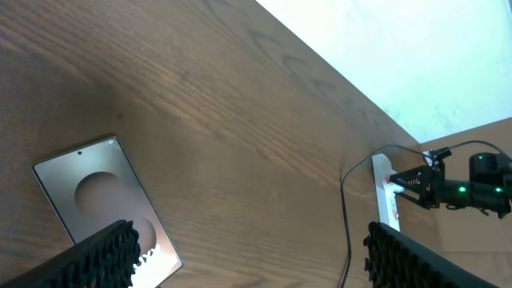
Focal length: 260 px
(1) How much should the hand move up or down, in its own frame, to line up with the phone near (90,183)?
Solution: Down 74 mm
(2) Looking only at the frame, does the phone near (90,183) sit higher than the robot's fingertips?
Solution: Yep
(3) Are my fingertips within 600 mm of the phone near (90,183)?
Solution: Yep
